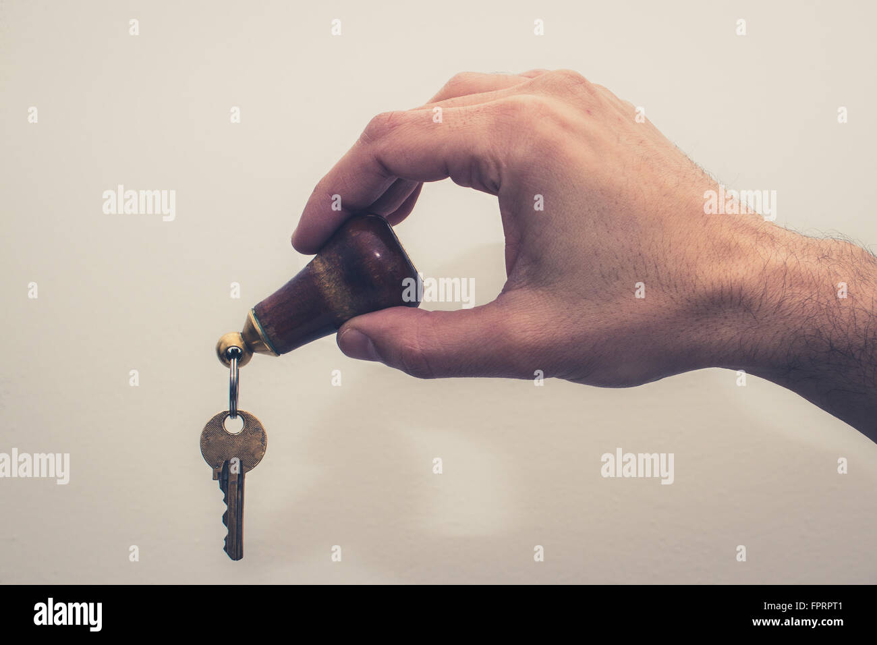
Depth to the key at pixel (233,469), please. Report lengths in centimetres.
Roughly 28.4 centimetres
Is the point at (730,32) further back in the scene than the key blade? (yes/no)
Yes
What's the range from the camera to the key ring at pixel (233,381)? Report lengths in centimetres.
Roughly 28.1 centimetres
